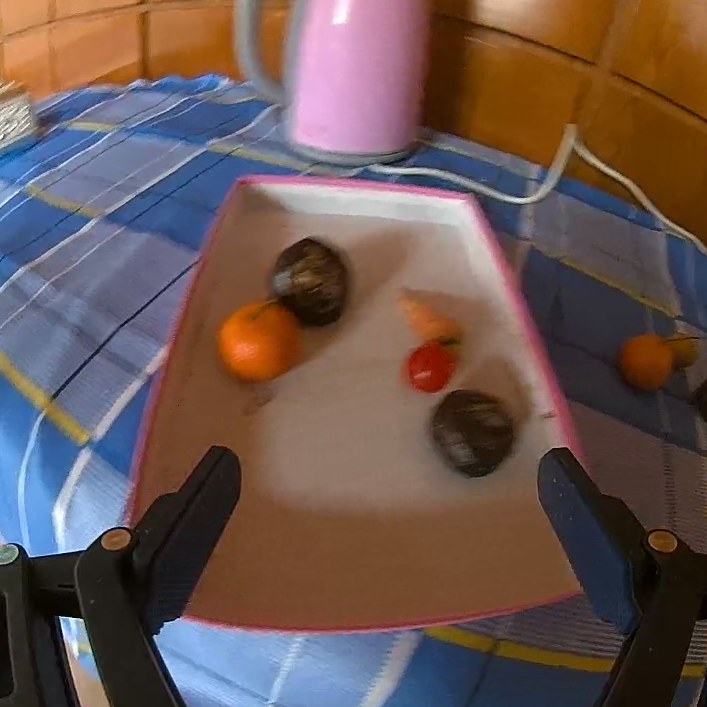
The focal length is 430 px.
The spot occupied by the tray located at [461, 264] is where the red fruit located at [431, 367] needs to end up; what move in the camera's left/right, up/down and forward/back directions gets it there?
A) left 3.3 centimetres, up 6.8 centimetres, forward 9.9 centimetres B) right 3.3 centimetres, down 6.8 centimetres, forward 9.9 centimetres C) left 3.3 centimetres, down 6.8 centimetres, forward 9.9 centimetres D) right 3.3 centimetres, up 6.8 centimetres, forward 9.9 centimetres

D) right 3.3 centimetres, up 6.8 centimetres, forward 9.9 centimetres

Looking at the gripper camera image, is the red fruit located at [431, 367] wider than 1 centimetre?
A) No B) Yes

B) Yes

